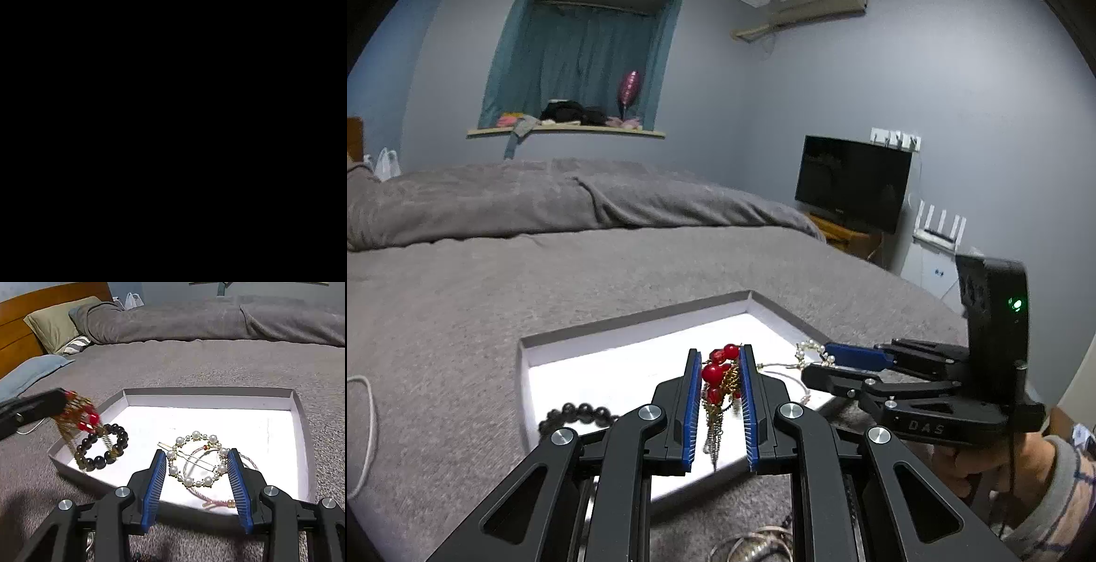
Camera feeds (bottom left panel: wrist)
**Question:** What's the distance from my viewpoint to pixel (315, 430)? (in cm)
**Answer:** 20.2cm.

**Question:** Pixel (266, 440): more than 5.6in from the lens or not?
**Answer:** Yes.

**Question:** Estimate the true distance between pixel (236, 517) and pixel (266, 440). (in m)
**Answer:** 0.127m.

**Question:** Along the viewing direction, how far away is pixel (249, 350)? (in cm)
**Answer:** 50.8cm.

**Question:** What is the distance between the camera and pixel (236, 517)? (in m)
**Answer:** 0.113m.

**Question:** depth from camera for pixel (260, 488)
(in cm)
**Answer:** 8.1cm.

